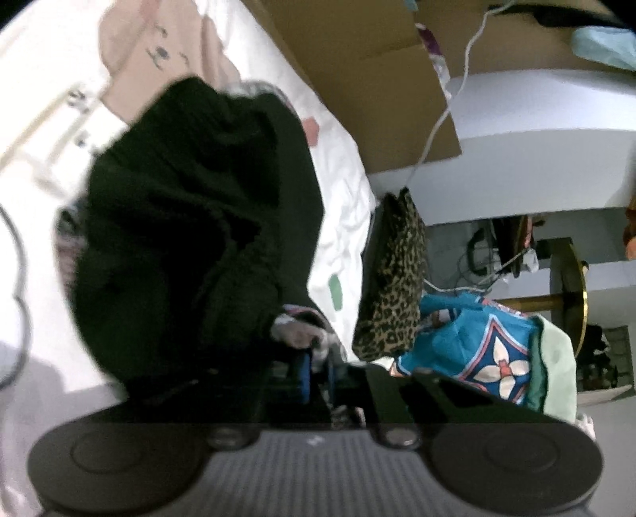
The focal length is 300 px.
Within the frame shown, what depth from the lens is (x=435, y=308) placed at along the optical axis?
25.24 inches

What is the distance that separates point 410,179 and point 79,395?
2.092 ft

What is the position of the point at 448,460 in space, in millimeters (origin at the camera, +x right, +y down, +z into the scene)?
(28, 38, 49)

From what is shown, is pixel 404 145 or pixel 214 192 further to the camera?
pixel 404 145

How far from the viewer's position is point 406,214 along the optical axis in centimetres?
52.1

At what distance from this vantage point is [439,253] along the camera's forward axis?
35.79 inches

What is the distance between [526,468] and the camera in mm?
40

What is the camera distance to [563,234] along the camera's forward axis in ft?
7.937

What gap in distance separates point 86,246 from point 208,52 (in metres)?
0.235

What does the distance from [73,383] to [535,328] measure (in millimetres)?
715

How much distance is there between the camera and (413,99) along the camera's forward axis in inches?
16.69

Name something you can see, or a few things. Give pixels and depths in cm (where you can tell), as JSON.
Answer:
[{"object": "black knit garment", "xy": [190, 222]}, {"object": "blue floral cloth", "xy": [477, 350], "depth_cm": 53.0}, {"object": "cardboard box", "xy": [357, 71], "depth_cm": 41.2}, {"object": "cable", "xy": [447, 109]}, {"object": "gold table leg", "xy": [535, 304], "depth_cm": 107.4}, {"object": "white cartoon-print bedsheet", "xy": [47, 119]}]

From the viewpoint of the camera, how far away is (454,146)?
471 mm

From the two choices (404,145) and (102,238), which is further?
(404,145)

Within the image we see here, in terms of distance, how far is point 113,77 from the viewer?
0.468ft

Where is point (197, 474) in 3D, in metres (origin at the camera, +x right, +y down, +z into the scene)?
(-0.024, 0.039, 0.046)

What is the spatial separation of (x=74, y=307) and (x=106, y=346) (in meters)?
0.032

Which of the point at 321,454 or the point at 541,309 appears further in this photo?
the point at 541,309
